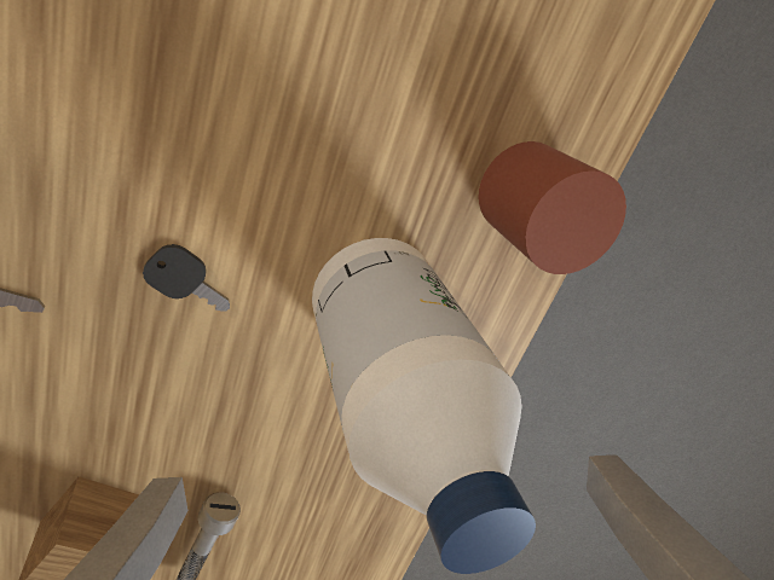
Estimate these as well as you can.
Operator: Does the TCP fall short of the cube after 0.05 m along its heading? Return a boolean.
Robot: true
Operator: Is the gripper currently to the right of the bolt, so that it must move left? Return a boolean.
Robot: true
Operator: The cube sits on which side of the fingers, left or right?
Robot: left
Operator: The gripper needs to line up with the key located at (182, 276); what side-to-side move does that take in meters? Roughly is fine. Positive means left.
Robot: 0.09
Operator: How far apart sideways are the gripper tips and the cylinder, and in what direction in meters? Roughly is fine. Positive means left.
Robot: -0.07
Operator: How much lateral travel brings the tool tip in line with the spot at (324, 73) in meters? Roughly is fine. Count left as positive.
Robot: 0.02
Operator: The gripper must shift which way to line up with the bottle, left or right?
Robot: right
